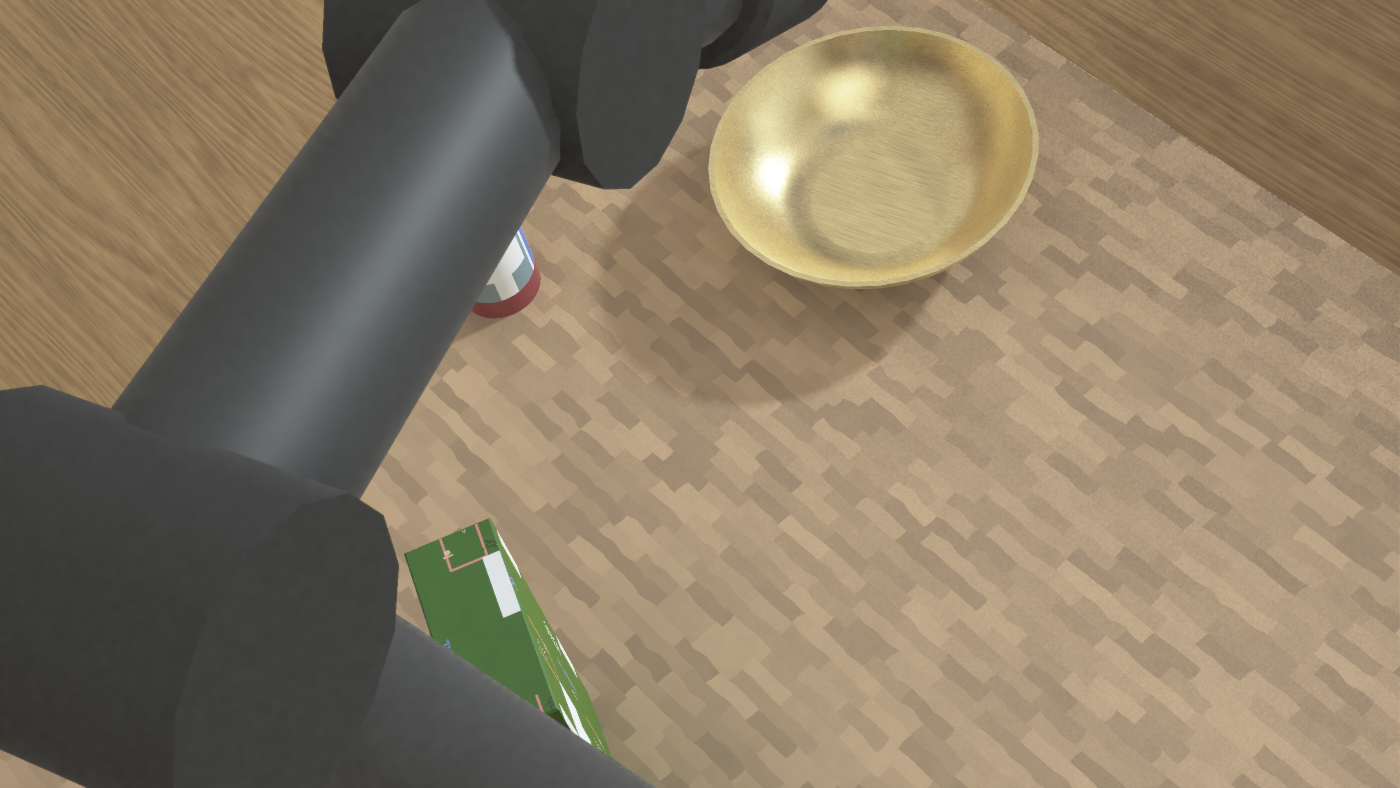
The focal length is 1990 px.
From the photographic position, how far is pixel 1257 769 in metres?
0.89

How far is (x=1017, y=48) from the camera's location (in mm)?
1131

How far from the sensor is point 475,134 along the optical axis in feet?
1.49

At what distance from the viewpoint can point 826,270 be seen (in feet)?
3.47

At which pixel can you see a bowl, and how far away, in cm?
(873, 157), 110.3 cm

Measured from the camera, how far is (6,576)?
13.97 inches

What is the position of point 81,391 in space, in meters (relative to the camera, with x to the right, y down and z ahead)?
(-0.633, -0.003, 2.040)

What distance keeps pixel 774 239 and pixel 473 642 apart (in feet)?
1.18

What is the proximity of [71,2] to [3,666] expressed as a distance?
2.16 m

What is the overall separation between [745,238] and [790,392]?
0.276 ft

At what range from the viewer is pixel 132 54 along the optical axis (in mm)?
2290

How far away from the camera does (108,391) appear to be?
2034mm

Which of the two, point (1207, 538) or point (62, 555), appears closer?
point (62, 555)

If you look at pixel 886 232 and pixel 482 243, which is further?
pixel 886 232

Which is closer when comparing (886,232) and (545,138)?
(545,138)

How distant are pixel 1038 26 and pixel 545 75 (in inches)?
65.57

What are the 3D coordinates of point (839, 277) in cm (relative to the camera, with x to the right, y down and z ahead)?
(7.3, -6.1, 104.9)

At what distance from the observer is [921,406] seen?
40.05 inches
